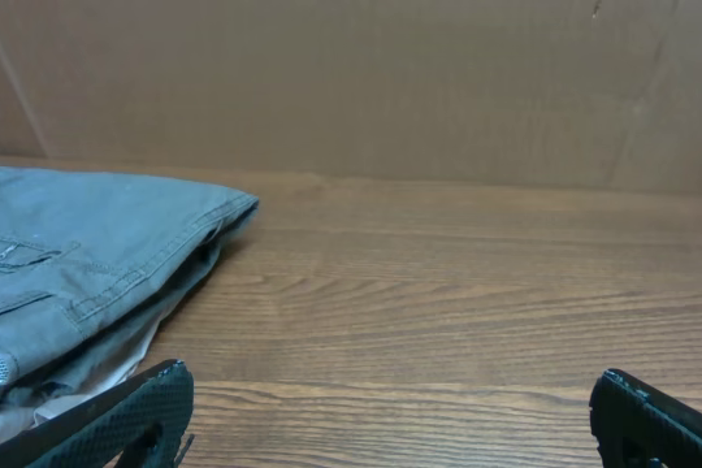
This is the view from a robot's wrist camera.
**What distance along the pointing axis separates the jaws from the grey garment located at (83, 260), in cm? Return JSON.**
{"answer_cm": 17.1}

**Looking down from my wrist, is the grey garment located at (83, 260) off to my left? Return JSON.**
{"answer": true}

